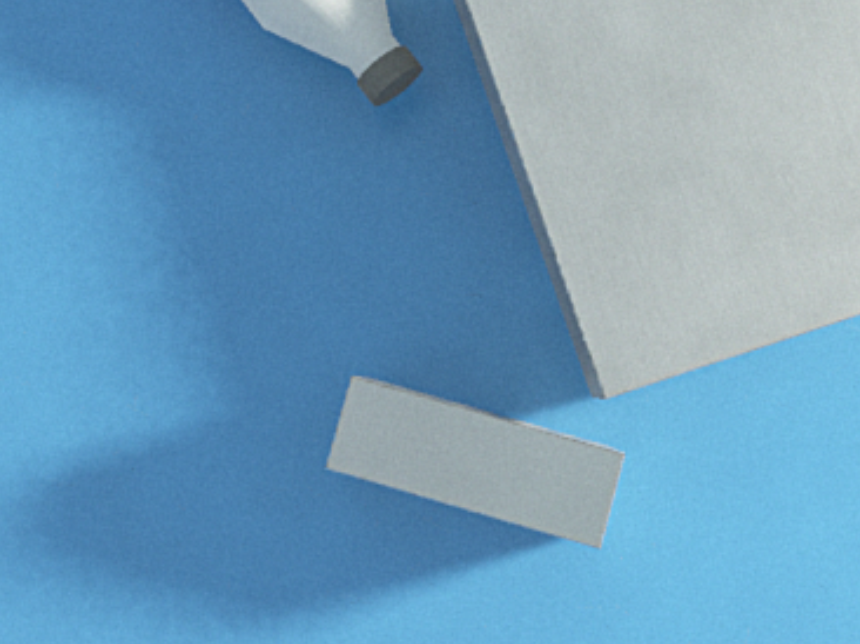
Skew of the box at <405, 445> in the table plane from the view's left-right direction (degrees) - 16°
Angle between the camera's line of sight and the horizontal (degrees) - 86°
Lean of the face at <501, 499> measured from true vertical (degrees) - 90°
